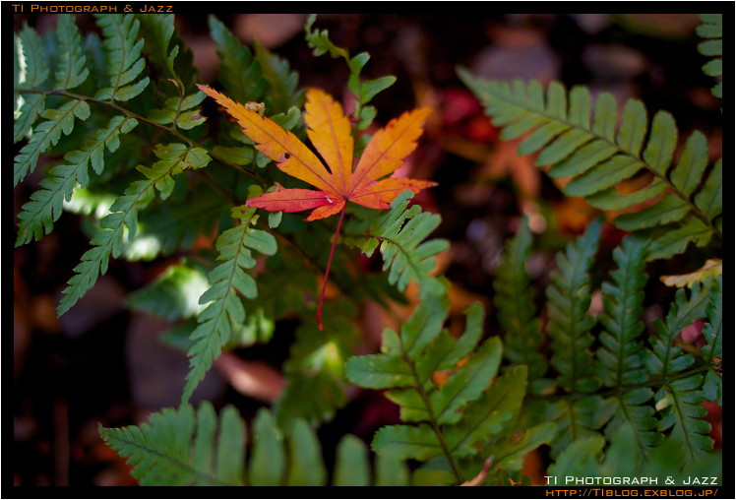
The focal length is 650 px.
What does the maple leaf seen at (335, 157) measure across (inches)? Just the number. 2.7
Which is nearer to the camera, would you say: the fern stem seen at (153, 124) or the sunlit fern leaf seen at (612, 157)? fern stem
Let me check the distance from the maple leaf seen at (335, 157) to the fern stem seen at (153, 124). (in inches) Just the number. 1.9
